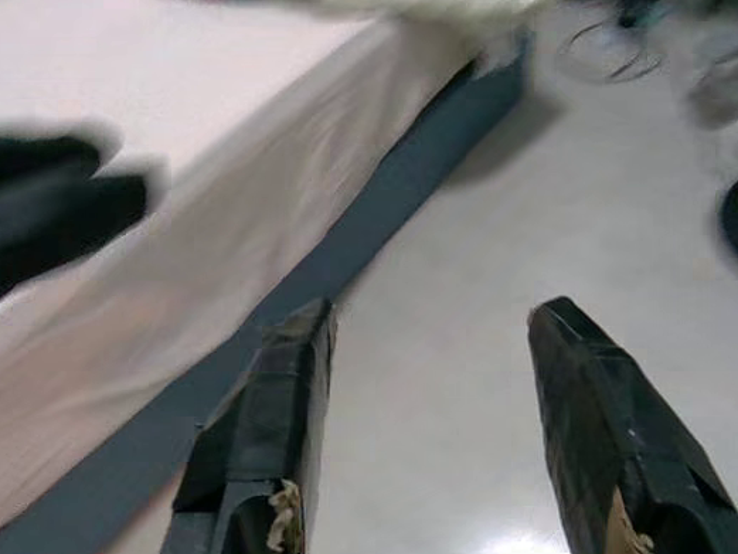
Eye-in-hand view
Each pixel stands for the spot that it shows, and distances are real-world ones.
A straight line from pixel [6, 350] to pixel [36, 313] would be 49 mm long.
Out of pixel [6, 350] and pixel [615, 530], closest to the camera is pixel [615, 530].
Given pixel [87, 405] and pixel [696, 295], the farther one from the lens is pixel [696, 295].
Straight-line distance, pixel [696, 295] to pixel [728, 244]: 137 mm.
Pixel [728, 244] sits 1009 mm from the camera.
The estimated depth of pixel [36, 313] from the camera is 657 mm.
From the lens, pixel [38, 434] is about 711 mm away.
